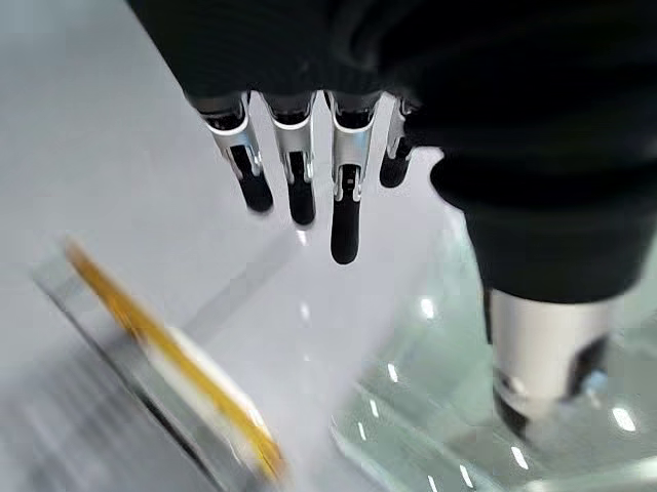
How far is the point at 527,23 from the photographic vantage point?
0.124 ft

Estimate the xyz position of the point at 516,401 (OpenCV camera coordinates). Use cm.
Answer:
(6.8, 5.1, 12.0)

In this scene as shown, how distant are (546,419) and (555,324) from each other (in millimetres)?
61

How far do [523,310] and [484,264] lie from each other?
25mm

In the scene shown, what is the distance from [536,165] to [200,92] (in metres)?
0.07

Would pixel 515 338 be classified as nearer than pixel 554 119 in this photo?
No

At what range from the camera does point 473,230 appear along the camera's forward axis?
2.87 inches

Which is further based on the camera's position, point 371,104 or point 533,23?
point 371,104

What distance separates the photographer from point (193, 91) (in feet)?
0.24

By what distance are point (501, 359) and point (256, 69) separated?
0.374 ft

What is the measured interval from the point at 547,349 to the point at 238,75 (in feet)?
0.36

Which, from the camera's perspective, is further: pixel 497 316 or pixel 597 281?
pixel 497 316

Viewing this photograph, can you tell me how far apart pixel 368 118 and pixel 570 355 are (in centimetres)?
10.4

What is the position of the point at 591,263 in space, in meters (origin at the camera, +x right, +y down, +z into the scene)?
(0.045, 0.000, 0.057)

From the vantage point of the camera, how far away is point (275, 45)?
54 millimetres

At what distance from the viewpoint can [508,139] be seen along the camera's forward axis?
0.05 meters

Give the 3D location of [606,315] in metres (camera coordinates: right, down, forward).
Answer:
(0.074, 0.014, 0.088)

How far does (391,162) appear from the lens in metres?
0.17

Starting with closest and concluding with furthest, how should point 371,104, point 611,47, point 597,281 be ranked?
point 611,47
point 597,281
point 371,104

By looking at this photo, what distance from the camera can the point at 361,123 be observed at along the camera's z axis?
0.399 ft

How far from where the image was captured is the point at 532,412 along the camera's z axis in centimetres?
11.9

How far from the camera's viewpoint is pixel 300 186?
169 millimetres

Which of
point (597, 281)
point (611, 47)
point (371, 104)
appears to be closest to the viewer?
point (611, 47)
